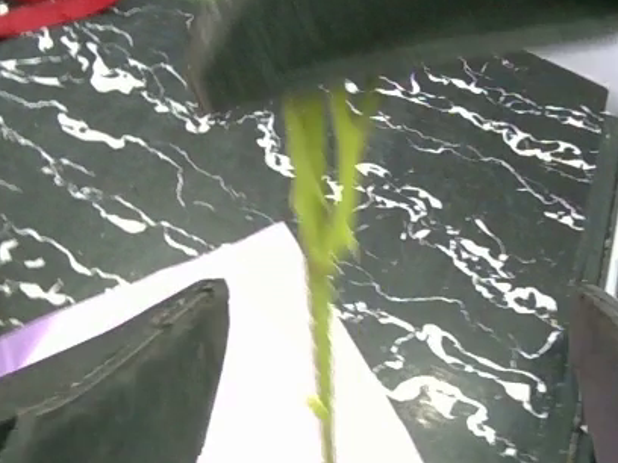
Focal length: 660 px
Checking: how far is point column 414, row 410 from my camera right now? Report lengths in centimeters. About 46.3 cm.
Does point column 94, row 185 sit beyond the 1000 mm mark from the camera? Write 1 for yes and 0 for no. 0
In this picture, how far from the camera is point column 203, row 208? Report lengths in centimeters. About 51.1 cm.
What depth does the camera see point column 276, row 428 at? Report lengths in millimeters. About 442 mm.
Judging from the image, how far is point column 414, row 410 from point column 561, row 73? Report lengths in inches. About 15.3 in.
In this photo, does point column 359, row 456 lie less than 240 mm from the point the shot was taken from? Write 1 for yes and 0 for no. 0
